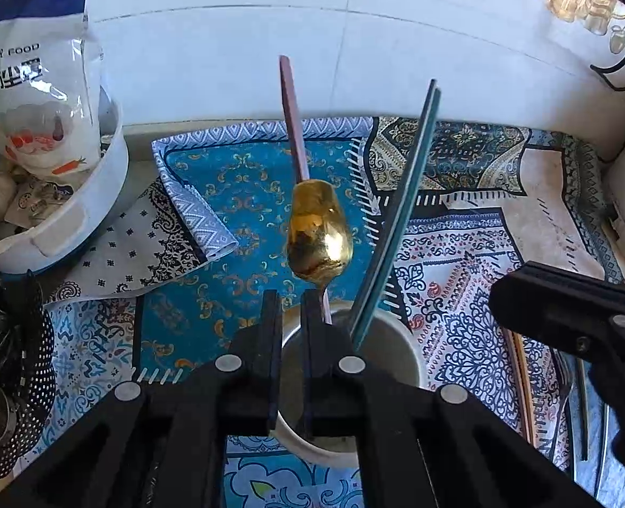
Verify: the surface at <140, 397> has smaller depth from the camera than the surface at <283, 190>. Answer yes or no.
Yes

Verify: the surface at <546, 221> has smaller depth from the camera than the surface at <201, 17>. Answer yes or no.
No

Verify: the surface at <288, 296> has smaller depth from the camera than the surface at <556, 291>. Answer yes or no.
No

